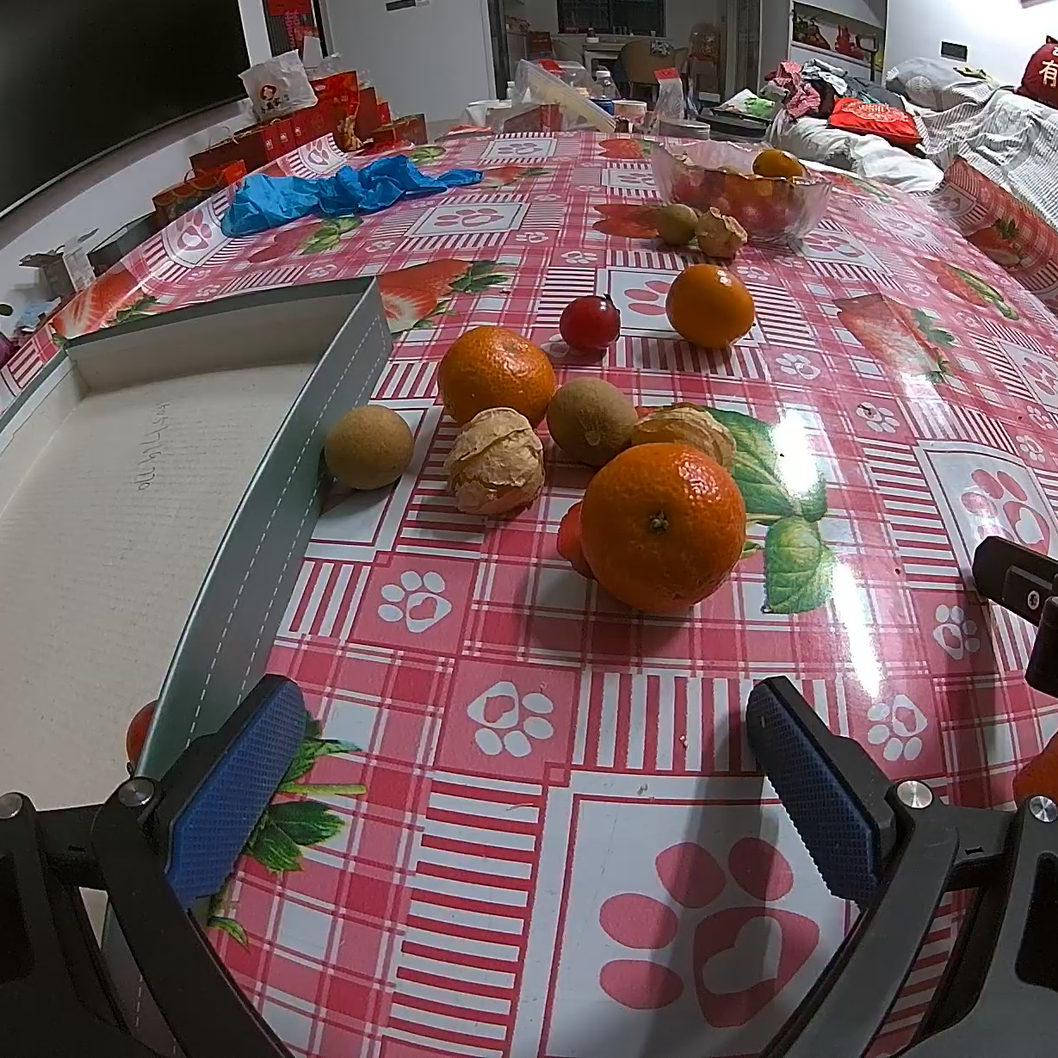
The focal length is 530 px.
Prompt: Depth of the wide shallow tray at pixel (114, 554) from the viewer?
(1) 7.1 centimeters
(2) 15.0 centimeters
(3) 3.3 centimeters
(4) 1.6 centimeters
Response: (2) 15.0 centimeters

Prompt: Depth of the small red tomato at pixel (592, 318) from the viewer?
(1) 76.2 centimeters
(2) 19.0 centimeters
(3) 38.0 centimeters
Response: (2) 19.0 centimeters

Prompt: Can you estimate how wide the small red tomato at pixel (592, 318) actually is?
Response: 2.3 centimeters

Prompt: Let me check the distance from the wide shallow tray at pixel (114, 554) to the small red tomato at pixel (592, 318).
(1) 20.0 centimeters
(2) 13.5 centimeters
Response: (1) 20.0 centimeters

